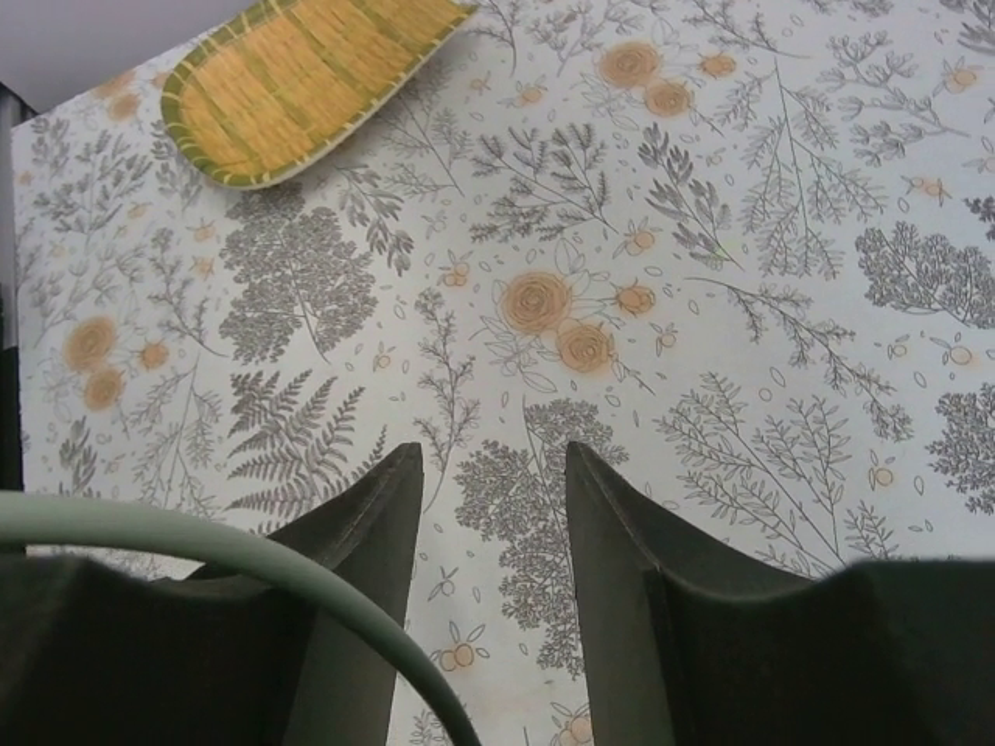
<question>Would the flowery cloth at x=678, y=237 mostly fit inside a crop of the image's right half? Return JSON.</question>
<answer>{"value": "yes"}</answer>
<question>If only the right half of the picture were blacked out, would the flowery cloth at x=678, y=237 be mostly blacked out too? Return JSON.</question>
<answer>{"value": "yes"}</answer>
<question>Assuming x increases rightward, does the leaf-printed tray at x=277, y=86 have a smaller x-coordinate than the image's centre pixel? Return JSON.</question>
<answer>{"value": "yes"}</answer>
<question>In which direction, right or left, would the leaf-printed tray at x=277, y=86 travel across the frame if it were taken away from the middle? Return JSON.</question>
<answer>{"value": "left"}</answer>
